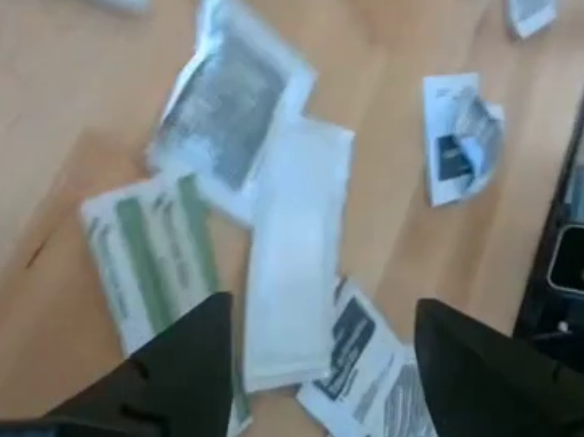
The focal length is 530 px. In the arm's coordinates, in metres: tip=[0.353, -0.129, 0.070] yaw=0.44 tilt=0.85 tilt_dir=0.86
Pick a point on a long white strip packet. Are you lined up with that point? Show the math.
Long white strip packet: pixel (293, 248)
Going straight down, the gripper lands at: (175, 291)
Error right in the picture ≈ 0.045 m
Error up in the picture ≈ 0.010 m
Picture right, in the arm's axes = (cos(yaw), sin(yaw)) = (cos(0.44), sin(0.44)) = (0.905, 0.426)
Picture up, in the arm's axes = (-sin(yaw), cos(yaw)) = (-0.426, 0.905)
Move = error right × picture right + error up × picture up = 0.045 × (0.905, 0.426) + 0.010 × (-0.426, 0.905) = (0.036, 0.028) m
Goal = tip + move = (0.353, -0.129) + (0.036, 0.028) = (0.389, -0.101) m
Distance to move = √(0.036² + 0.028²) = 0.046 m
Lined up (within 0.02 m)? 0.046 ≥ 0.02, so no
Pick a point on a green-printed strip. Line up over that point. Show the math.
Green-printed strip: pixel (151, 263)
Going straight down, the gripper lands at: (175, 291)
Error right in the picture ≈ -0.008 m
Error up in the picture ≈ 0.009 m
Picture right, in the arm's axes = (cos(yaw), sin(yaw)) = (cos(0.44), sin(0.44)) = (0.905, 0.426)
Picture up, in the arm's axes = (-sin(yaw), cos(yaw)) = (-0.426, 0.905)
Move = error right × picture right + error up × picture up = -0.008 × (0.905, 0.426) + 0.009 × (-0.426, 0.905) = (-0.011, 0.005) m
Goal = tip + move = (0.353, -0.129) + (-0.011, 0.005) = (0.342, -0.124) m
Distance to move = √((-0.011)² + 0.005²) = 0.012 m
Lined up before moving (within 0.02 m)? 0.012 < 0.02, so yes
